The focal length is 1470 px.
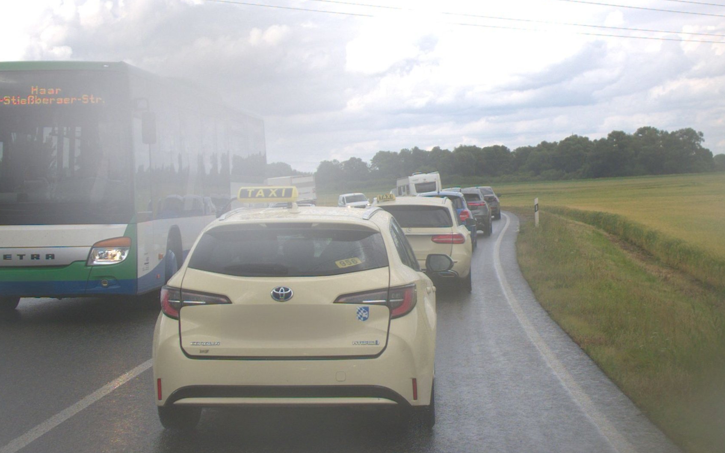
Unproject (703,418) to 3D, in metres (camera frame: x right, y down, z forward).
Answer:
(2.34, 1.31, 10.07)

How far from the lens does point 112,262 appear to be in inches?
697

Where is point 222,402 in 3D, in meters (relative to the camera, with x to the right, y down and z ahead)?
(-0.80, 1.00, 8.43)

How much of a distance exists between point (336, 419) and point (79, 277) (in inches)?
393

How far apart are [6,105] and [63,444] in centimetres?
976

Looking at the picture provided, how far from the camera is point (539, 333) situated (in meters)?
15.9

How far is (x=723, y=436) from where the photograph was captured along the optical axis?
898 centimetres

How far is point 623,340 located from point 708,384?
408 centimetres

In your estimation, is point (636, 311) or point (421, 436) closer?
point (421, 436)

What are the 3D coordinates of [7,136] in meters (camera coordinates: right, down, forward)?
(-4.83, -1.21, 19.96)

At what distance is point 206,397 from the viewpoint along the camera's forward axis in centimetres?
831

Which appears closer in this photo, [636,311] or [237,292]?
[237,292]

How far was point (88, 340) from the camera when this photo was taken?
15.5 meters

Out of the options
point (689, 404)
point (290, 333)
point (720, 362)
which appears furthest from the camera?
point (720, 362)

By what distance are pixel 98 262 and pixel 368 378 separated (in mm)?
10061

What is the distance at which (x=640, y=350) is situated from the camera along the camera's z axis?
13968 mm

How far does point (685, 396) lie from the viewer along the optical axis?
1106 centimetres

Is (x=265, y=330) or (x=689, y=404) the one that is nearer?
(x=265, y=330)

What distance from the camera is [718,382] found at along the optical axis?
1119 cm

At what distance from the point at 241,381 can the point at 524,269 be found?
793 inches

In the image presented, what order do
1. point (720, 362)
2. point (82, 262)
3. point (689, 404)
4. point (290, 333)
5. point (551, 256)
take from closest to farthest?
1. point (290, 333)
2. point (689, 404)
3. point (720, 362)
4. point (82, 262)
5. point (551, 256)

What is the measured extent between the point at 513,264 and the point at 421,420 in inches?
854

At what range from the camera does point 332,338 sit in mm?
8249
